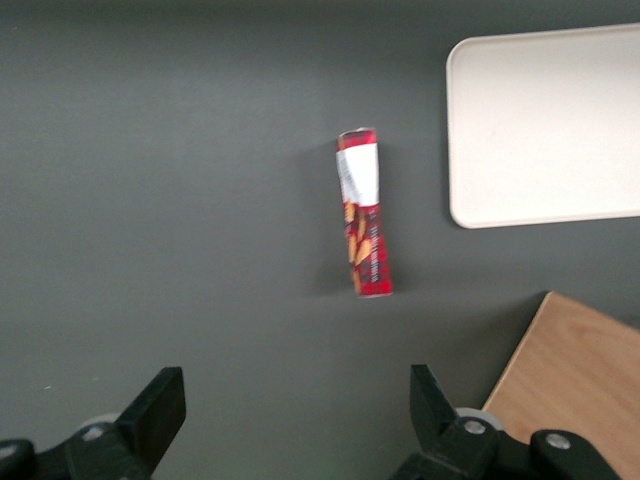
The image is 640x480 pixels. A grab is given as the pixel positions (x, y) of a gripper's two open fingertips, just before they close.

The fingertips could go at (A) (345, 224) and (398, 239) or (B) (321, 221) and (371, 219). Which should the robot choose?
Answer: A

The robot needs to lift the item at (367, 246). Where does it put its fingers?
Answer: [[342, 214], [394, 213]]

